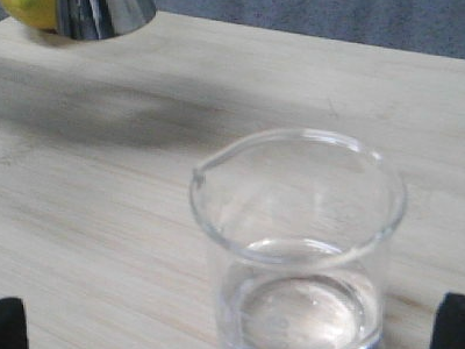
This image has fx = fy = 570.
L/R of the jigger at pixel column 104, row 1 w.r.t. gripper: Left
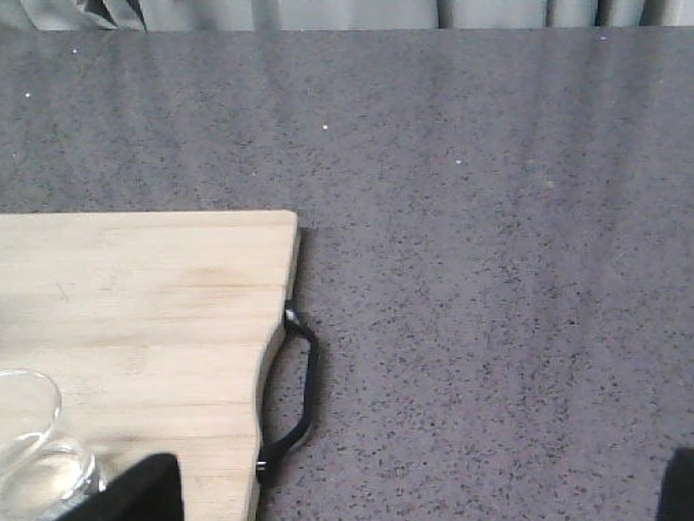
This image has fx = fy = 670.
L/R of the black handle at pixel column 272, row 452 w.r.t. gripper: Left
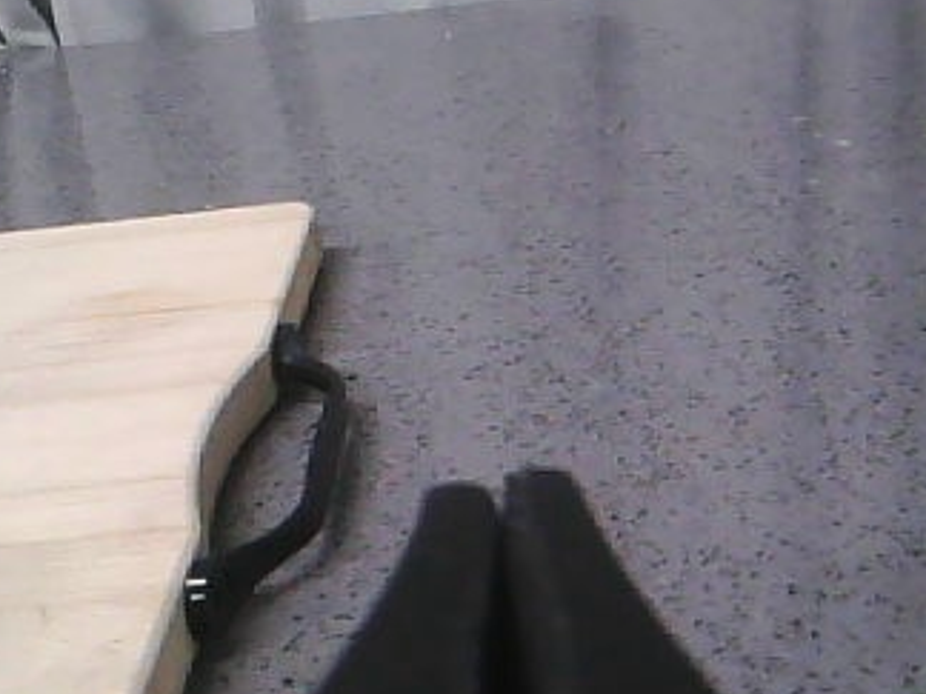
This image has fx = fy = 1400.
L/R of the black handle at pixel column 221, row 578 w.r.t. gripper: Left
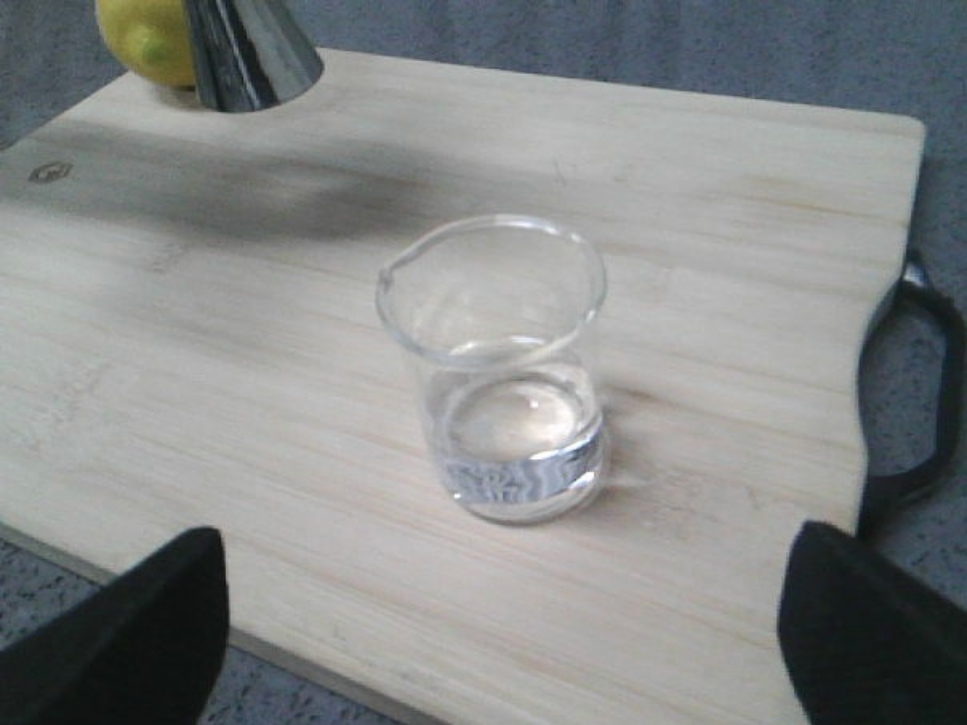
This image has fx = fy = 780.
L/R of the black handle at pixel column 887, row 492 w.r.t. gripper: Right
